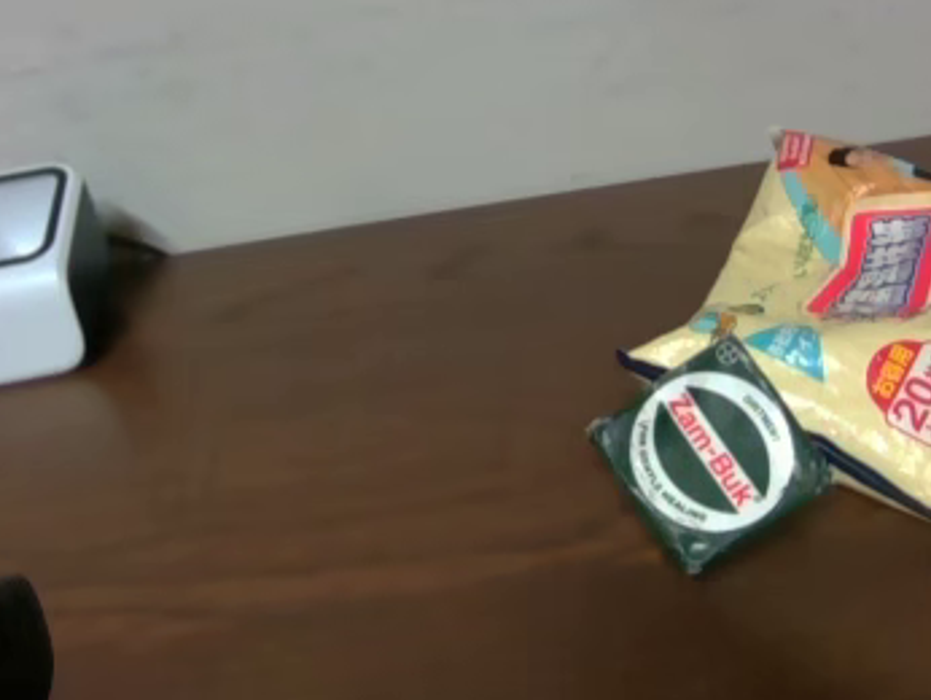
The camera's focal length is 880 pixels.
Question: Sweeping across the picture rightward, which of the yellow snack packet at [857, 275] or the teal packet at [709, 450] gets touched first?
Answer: the teal packet

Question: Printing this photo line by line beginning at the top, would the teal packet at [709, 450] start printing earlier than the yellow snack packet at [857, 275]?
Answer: no

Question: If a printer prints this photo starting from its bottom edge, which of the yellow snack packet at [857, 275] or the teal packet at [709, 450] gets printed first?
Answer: the teal packet

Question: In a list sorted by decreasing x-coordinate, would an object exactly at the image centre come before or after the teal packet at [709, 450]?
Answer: after

